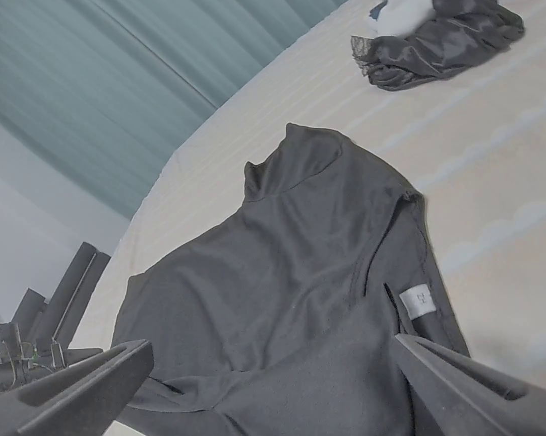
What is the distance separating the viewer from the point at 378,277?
183 mm

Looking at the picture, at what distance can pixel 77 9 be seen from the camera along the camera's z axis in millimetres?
1136

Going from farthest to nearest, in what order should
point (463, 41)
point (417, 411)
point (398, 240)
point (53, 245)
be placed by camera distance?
point (53, 245) > point (463, 41) > point (398, 240) > point (417, 411)

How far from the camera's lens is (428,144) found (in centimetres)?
22.8

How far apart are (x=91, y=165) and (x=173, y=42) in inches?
54.25

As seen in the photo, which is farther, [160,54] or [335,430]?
[160,54]

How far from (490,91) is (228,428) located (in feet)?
1.29

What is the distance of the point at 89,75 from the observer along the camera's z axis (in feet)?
4.86

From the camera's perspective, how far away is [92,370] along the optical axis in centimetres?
6.0

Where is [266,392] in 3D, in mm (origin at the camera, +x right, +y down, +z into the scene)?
(-4, 133, 178)

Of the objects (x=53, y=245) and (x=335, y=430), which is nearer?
(x=335, y=430)

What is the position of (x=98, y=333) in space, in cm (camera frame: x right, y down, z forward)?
(-48.1, 32.3, 60.1)

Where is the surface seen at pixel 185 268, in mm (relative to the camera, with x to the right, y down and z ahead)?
(-148, 85, 424)

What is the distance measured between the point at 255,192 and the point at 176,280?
7.96 inches

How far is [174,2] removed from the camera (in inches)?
47.79

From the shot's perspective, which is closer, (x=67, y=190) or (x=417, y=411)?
(x=417, y=411)

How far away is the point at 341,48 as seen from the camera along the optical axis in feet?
1.83

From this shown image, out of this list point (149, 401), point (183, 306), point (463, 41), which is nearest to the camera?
point (463, 41)

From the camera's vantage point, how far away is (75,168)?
6.758 ft

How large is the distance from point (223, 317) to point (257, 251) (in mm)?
87

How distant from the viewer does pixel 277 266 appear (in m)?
0.27

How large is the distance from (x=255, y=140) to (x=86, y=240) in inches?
92.84

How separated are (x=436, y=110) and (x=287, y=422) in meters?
0.32
